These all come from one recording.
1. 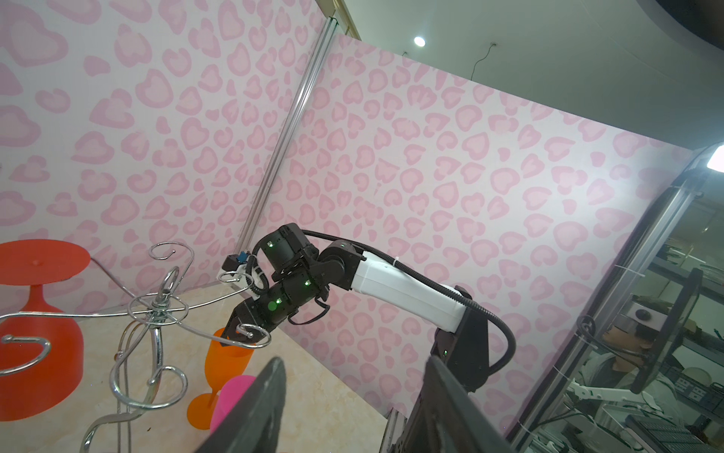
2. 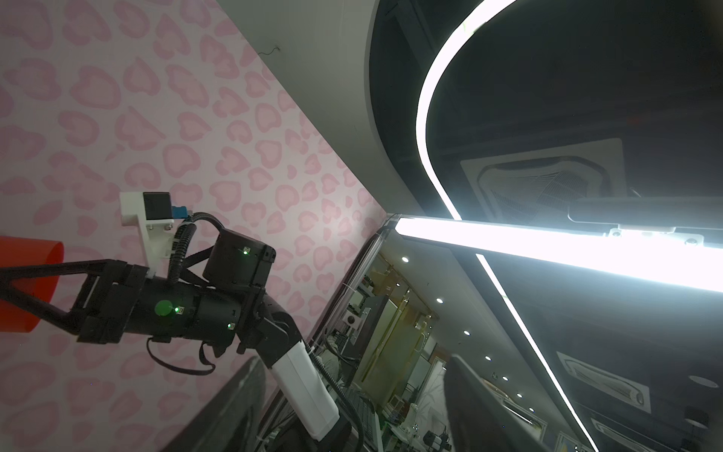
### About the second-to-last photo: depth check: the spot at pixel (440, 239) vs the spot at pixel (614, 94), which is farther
The spot at pixel (614, 94) sits farther back.

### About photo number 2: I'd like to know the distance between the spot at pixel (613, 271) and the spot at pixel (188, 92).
My estimate is 88.8 centimetres.

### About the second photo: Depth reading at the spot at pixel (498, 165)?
About 195.2 centimetres.

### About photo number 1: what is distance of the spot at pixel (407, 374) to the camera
The camera is 78.8 centimetres from the spot at pixel (407, 374).

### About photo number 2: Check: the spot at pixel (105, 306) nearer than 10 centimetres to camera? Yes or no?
no

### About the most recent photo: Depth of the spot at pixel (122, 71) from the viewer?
Maybe 49.8 centimetres.

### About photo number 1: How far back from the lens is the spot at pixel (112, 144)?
It's 51.7 centimetres away.

